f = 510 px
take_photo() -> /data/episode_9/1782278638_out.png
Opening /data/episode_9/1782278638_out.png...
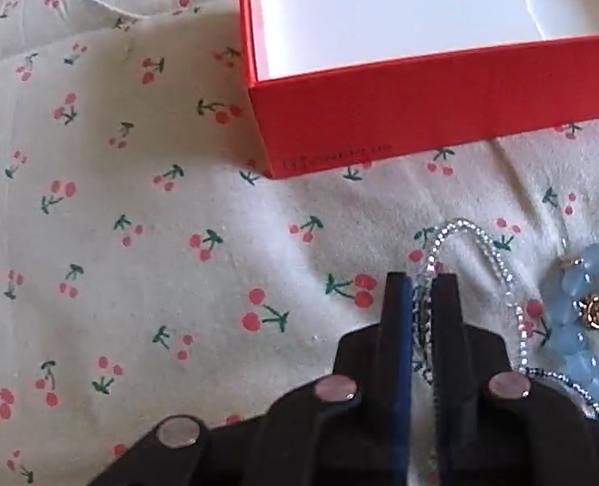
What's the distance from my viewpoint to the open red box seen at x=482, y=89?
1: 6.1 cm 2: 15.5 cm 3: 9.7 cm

2

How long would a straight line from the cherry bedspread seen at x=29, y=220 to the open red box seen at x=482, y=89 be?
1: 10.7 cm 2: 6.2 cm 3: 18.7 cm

3

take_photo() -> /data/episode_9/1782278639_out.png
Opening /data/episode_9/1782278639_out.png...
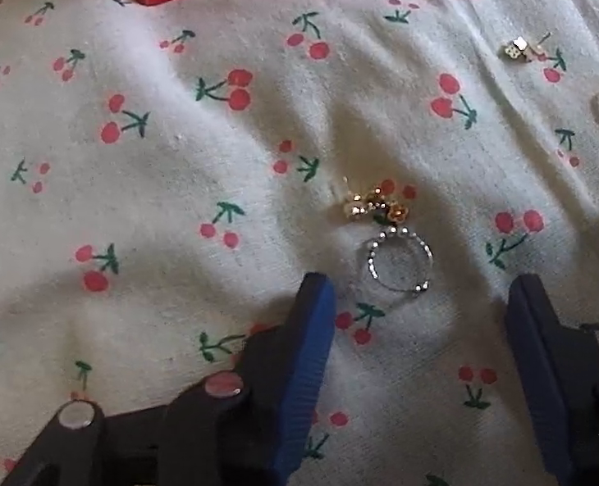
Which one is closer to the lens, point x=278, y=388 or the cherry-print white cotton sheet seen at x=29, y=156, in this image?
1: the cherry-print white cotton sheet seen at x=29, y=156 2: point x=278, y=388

2

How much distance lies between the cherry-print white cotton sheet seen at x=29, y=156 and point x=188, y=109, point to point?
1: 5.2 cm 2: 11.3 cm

1

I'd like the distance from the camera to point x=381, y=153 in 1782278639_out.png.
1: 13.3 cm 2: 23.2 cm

1

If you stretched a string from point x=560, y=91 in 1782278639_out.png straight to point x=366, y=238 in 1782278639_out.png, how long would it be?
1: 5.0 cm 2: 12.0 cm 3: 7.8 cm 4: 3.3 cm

3

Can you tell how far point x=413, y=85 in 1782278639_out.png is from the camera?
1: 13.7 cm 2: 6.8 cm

1

